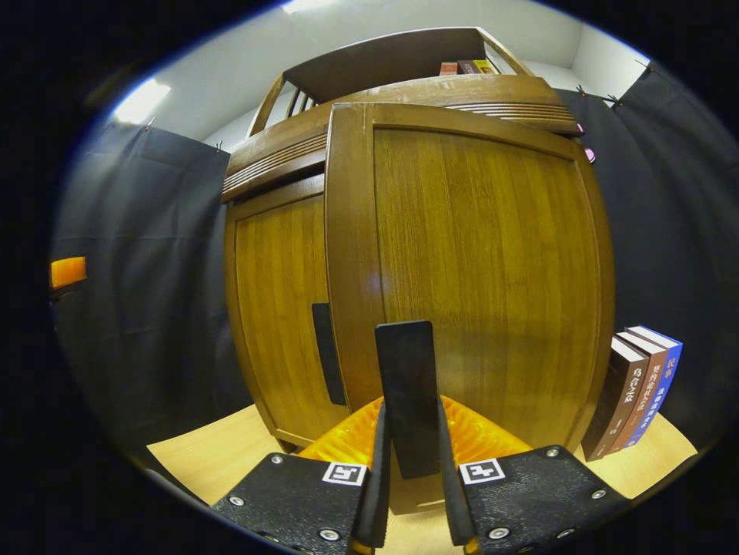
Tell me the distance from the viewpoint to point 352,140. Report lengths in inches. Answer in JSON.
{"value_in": 6.8}

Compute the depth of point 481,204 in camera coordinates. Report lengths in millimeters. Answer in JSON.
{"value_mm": 185}

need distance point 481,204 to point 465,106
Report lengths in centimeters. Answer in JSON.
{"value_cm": 17.7}

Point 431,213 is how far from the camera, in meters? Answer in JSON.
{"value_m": 0.182}

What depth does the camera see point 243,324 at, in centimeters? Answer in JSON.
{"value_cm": 37.7}

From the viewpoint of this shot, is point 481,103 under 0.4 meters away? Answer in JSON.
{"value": true}

